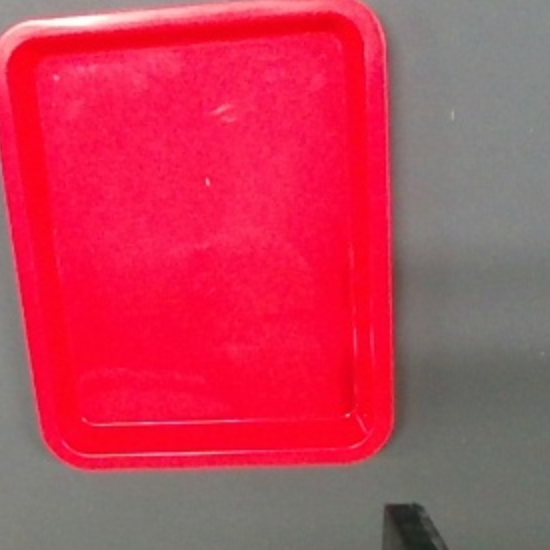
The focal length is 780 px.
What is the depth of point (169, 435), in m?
0.600
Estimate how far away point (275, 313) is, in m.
0.575
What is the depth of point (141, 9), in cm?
52.9
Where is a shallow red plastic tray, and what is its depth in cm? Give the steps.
Position in the image: (195, 151)
Opposite edges: (181, 7), (220, 465)
Apparent size = √((220 − 181)² + (465 − 7)²) = 460 px
Physical size ≈ 33.1 cm
Depth = focal length × physical size / apparent size = 780 × 33.1 / 460 = 56.1 cm
